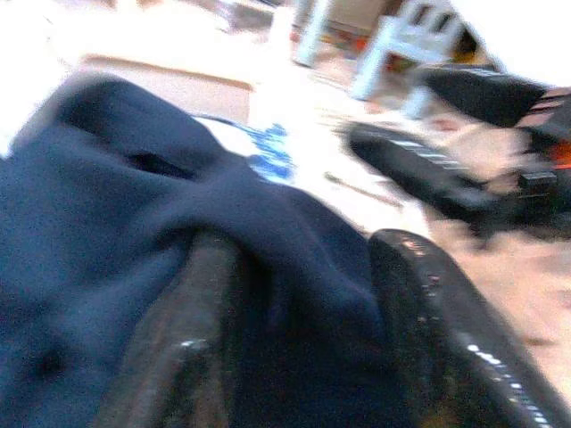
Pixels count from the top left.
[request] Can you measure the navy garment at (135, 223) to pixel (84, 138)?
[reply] Somewhere around 3.0 cm.
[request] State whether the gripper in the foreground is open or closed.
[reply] The gripper's fingers are apart, with dark blue fabric between them.
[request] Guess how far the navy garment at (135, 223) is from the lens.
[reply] I'd say 9.4 cm.
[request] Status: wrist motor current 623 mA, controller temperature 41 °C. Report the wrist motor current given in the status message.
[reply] The wrist motor current is 623 mA.
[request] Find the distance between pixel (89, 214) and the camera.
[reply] I'd say 9.5 cm.
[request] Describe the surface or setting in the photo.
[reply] A bright white surface indoors, with a pale blue chair behind
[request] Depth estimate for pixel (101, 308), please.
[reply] It's roughly 8.1 cm from the lens.
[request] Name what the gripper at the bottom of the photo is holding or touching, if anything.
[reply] Dark navy fabric
